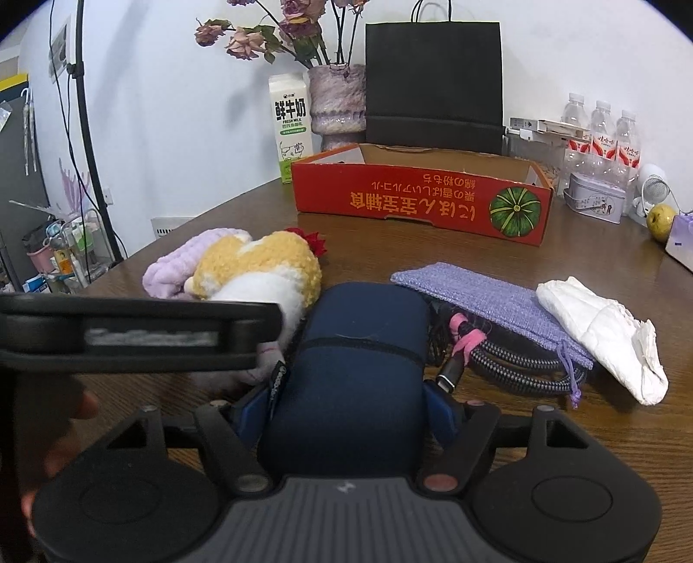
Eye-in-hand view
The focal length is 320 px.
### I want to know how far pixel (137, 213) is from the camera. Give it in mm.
1132 mm

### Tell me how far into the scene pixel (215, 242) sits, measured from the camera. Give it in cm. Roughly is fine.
23 cm

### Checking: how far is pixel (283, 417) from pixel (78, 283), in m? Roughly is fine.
1.74 m

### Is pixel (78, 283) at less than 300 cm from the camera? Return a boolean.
true

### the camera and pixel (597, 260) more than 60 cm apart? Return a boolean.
false

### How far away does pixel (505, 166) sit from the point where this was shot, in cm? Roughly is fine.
46 cm

